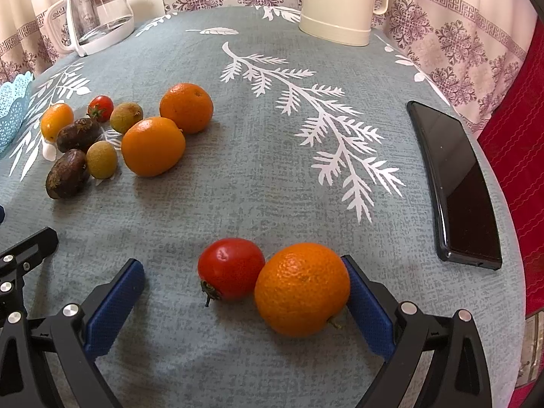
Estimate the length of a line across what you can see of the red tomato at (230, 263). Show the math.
True span: about 2.7 cm
Edges: (225, 238), (238, 299)
Span in the image = sqrt((238 - 225)^2 + (299 - 238)^2) = 62 px
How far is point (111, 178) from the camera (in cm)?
15.1
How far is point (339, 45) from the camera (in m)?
0.272
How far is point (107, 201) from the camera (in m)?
0.139
